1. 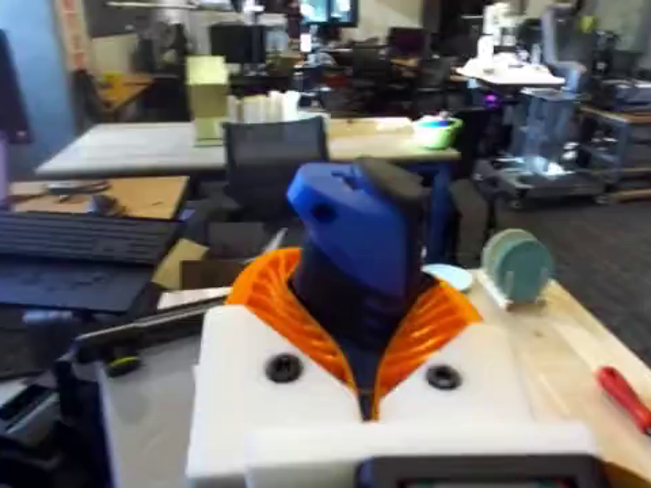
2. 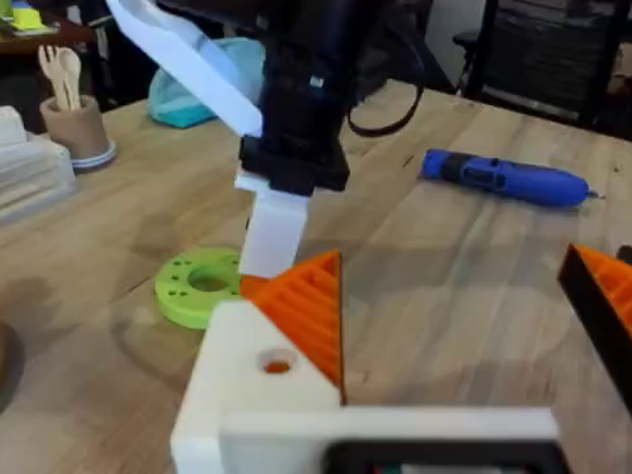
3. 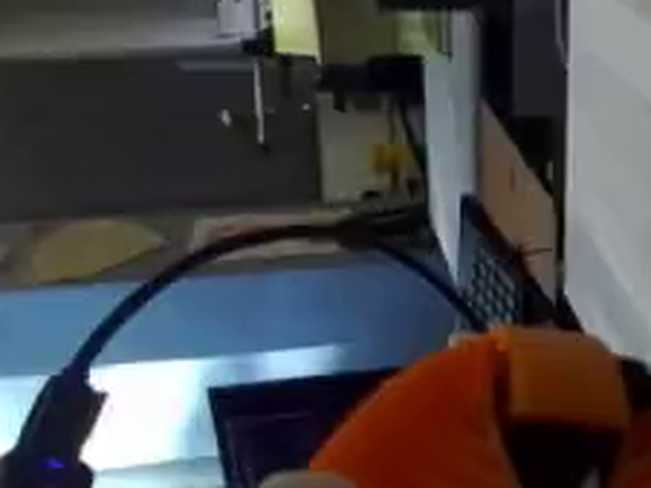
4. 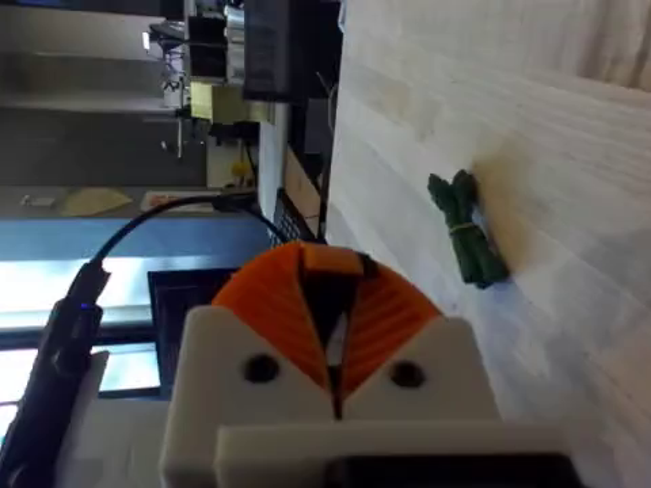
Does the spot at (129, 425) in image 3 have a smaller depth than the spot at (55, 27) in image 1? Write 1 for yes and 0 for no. 0
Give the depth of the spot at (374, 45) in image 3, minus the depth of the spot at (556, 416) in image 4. 2.01 meters
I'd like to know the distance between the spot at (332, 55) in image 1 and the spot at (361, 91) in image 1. approximately 0.94 meters
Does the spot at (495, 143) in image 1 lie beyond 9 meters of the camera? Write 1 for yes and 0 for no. 0
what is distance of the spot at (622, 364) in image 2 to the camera approximately 0.13 meters
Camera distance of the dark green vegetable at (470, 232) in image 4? approximately 0.36 meters
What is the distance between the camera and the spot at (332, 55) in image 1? approximately 5.09 meters
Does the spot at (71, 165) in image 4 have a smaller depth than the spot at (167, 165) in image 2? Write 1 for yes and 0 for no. 0
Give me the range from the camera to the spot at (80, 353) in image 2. approximately 0.36 meters
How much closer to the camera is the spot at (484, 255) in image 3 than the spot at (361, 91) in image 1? 3.37 meters
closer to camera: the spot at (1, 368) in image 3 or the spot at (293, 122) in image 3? the spot at (1, 368) in image 3
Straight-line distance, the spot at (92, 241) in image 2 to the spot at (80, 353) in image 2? approximately 0.14 meters
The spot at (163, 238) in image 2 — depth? approximately 0.48 meters
